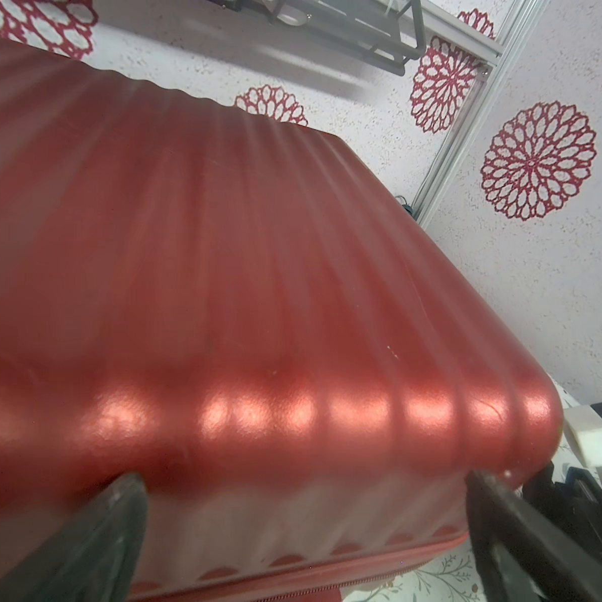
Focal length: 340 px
- Q: lateral offset of the suitcase seen at 152,289 from the end effector's fingertips.
1: right 0.063 m
2: left 0.063 m
- 2
- how far ahead of the gripper tips is the suitcase seen at 152,289 along its axis
1: 0.027 m
2: 0.057 m
- 2
- Is the suitcase seen at 152,289 higher or lower than the gripper's aim point in the wrist camera, and by what distance?
1: up 0.031 m
2: down 0.031 m
- 1
